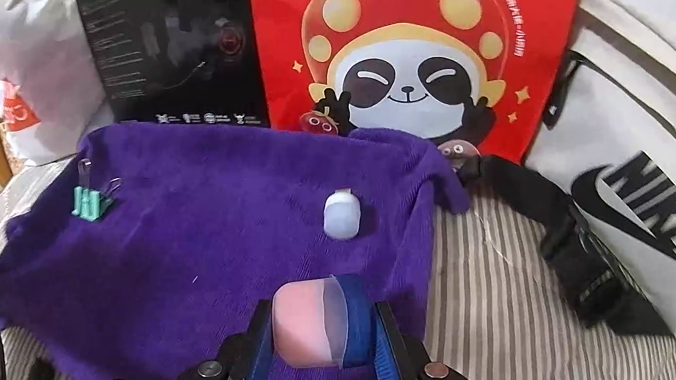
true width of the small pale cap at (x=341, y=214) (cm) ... 2.4
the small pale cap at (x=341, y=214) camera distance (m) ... 0.194
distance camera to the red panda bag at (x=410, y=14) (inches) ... 6.5
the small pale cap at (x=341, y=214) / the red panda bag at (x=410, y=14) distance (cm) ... 14.2
